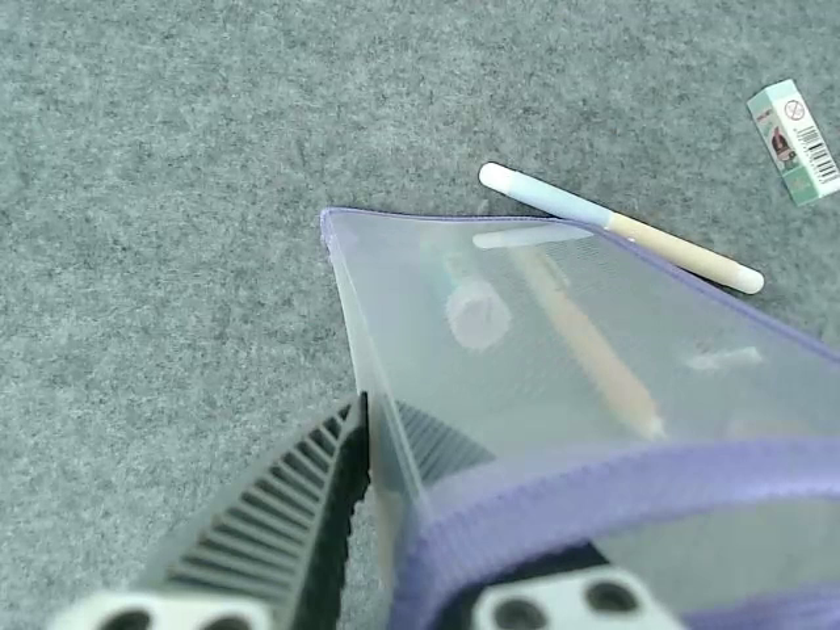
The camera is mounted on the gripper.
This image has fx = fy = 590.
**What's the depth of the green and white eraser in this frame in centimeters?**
About 29.1 centimeters

